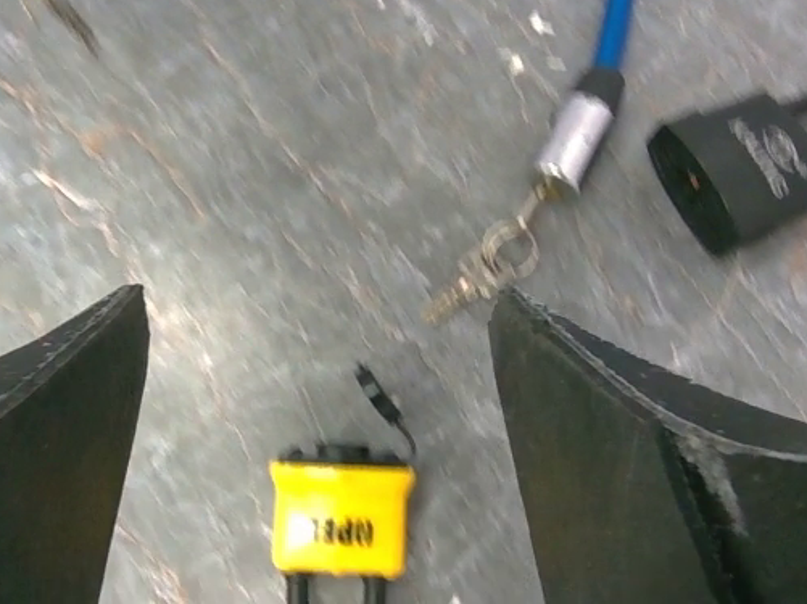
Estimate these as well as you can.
Suppose the photo is turned upside down. Does the black padlock at x=744, y=173 end up nearer the top than the yellow OPEL padlock at x=342, y=484?
[A] no
[B] yes
[A]

A horizontal scan of the image sees the black padlock at x=744, y=173 before the yellow OPEL padlock at x=342, y=484. At which edge, right or left, does the scan finish?
[A] left
[B] right
[A]

If an outpainting tool extended the scene outward past the black padlock at x=744, y=173, away from the yellow OPEL padlock at x=342, y=484, which border would grow, right or left?
[A] right
[B] left
[A]

